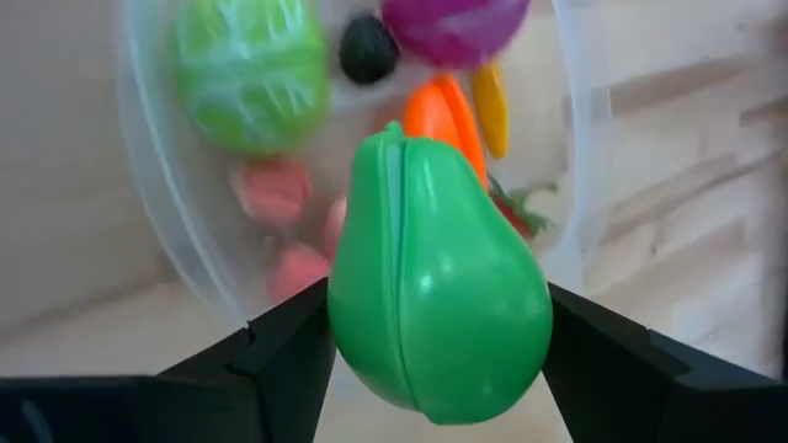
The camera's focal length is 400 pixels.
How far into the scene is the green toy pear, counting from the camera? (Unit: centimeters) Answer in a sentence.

The distance from the camera to the green toy pear is 7.5 cm.

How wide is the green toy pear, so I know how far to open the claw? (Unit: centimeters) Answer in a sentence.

The true width of the green toy pear is 4.5 cm.

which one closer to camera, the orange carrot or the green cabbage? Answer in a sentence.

When the orange carrot and the green cabbage are compared by distance to the camera, the closer is the green cabbage.

